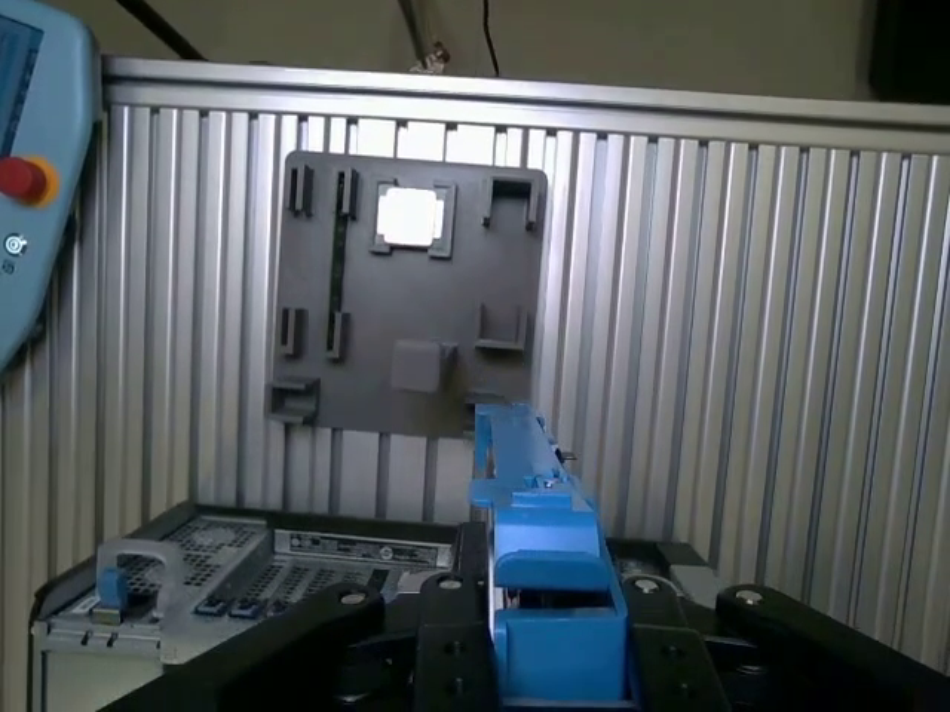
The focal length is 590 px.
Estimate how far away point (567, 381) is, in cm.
47.4
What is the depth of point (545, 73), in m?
1.249
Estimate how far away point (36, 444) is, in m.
0.478
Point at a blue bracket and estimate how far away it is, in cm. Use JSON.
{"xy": [558, 653], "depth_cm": 9.9}
